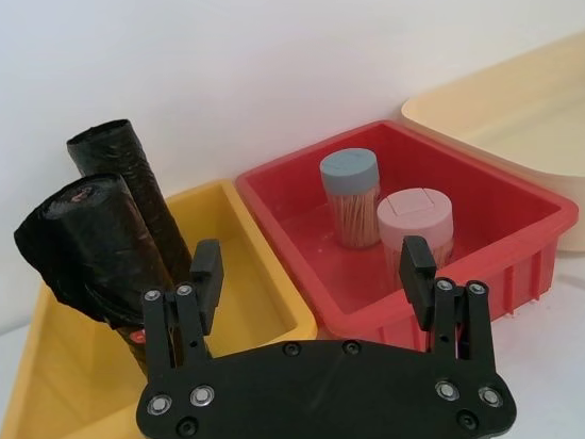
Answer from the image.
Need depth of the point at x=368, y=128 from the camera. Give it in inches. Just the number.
18.4
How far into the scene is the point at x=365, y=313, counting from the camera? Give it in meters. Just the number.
0.242
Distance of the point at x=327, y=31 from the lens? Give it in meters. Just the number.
0.412
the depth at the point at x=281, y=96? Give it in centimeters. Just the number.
41.7
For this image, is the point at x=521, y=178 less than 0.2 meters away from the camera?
Nope.
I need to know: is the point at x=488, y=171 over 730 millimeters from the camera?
Nope.
